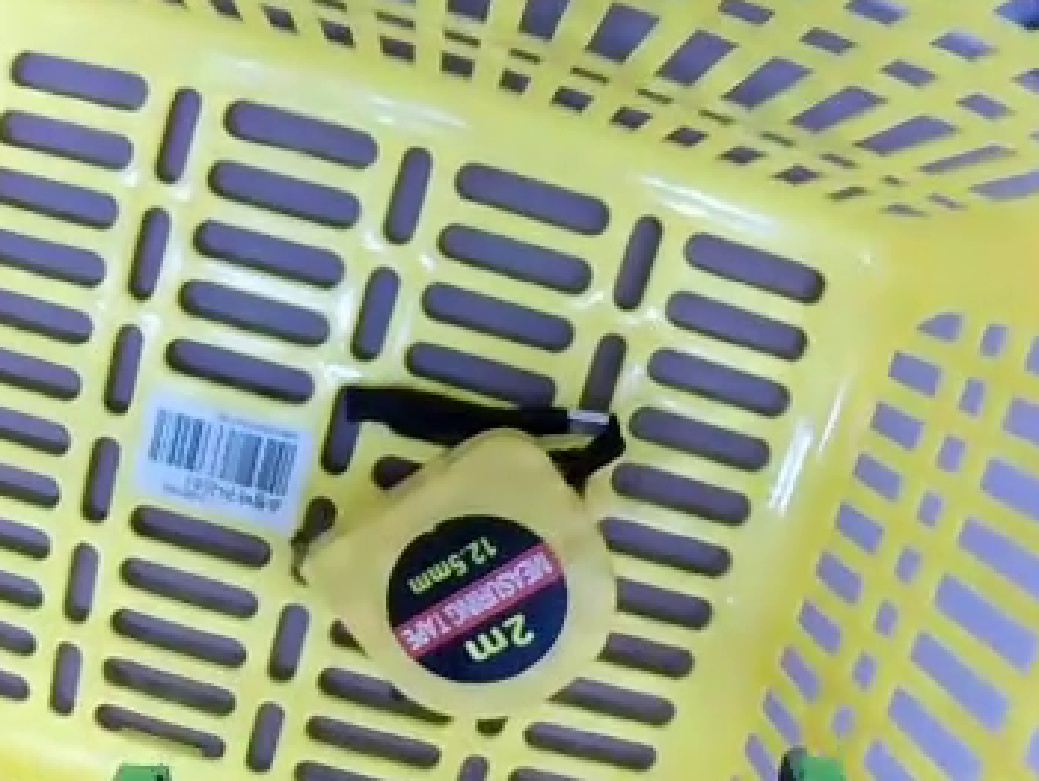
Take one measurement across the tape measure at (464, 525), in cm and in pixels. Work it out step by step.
Actual size: about 6.9 cm
Opposite edges: (441, 710), (480, 407)
Size in the image = sqrt((480 - 441)^2 + (710 - 407)^2) = 305 px
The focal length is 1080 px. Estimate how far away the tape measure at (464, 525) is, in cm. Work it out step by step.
Depth = focal length * actual size / size in the image = 1080 * 6.9 / 305 = 24.4 cm
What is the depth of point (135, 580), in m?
0.257
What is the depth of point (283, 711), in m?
0.266
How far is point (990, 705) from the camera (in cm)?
17.3
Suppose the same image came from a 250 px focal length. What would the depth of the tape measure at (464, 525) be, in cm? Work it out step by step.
Depth = focal length * actual size / size in the image = 250 * 6.9 / 305 = 5.7 cm
